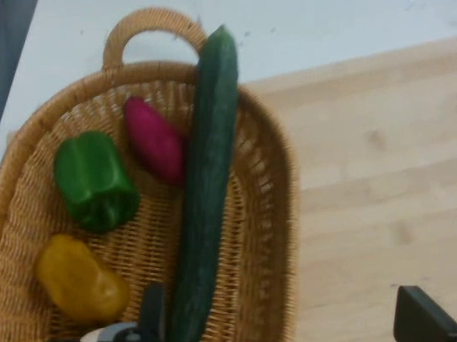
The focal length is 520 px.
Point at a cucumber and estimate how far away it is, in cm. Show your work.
Position in the image: (216, 98)
Opposite edges: (185, 186), (227, 191)
Apparent size = √((227 − 185)² + (191 − 186)²) = 42 px
Physical size ≈ 3.5 cm
Depth = focal length × physical size / apparent size = 520 × 3.5 / 42 = 43.3 cm
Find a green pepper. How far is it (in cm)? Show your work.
Position in the image: (101, 197)
Opposite edges: (72, 138), (115, 227)
Apparent size = √((115 − 72)² + (227 − 138)²) = 99 px
Physical size ≈ 9.0 cm
Depth = focal length × physical size / apparent size = 520 × 9.0 / 99 = 47.3 cm
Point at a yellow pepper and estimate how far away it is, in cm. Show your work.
Position in the image: (89, 292)
Opposite edges: (44, 250), (117, 317)
Apparent size = √((117 − 44)² + (317 − 250)²) = 99 px
Physical size ≈ 8.5 cm
Depth = focal length × physical size / apparent size = 520 × 8.5 / 99 = 44.6 cm
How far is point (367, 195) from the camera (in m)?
0.49
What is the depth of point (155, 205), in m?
0.50
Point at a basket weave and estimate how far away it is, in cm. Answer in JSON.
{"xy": [7, 315], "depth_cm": 45.2}
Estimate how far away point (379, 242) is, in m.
0.47
